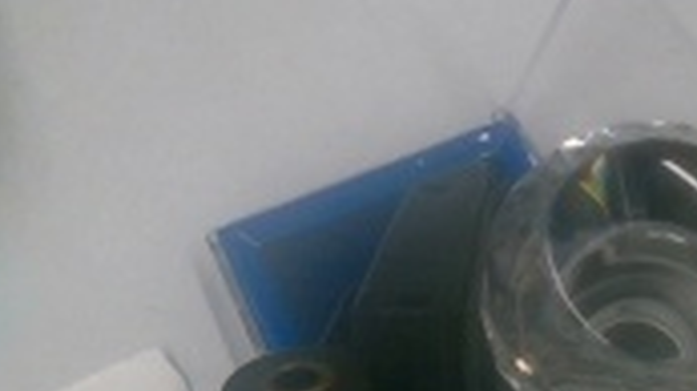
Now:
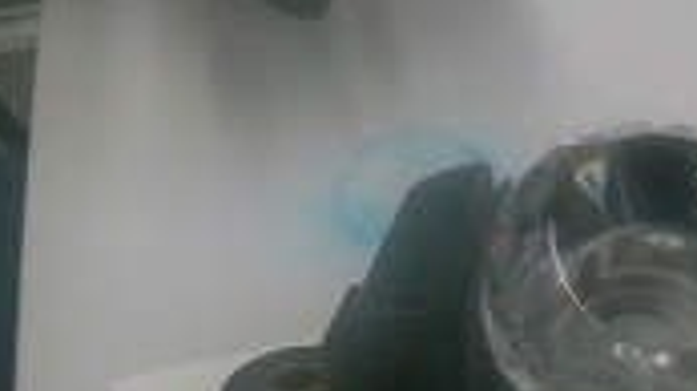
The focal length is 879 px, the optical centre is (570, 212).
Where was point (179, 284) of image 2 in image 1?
out of view
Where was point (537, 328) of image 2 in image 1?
moved
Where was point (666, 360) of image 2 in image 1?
moved
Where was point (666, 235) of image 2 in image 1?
moved
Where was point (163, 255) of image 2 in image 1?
out of view
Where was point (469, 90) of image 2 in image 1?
out of view
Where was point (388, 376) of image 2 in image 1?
on the gripper
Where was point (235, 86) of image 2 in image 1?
out of view
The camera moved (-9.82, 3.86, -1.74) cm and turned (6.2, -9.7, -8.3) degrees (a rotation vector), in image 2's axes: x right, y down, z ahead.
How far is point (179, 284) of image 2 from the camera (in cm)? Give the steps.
Same point in image 1: out of view, so can't triangulate
Depth ≈ 22.7 cm
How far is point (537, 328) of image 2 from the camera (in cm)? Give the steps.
Same point in image 1: it moved, so can't triangulate
Depth ≈ 8.7 cm
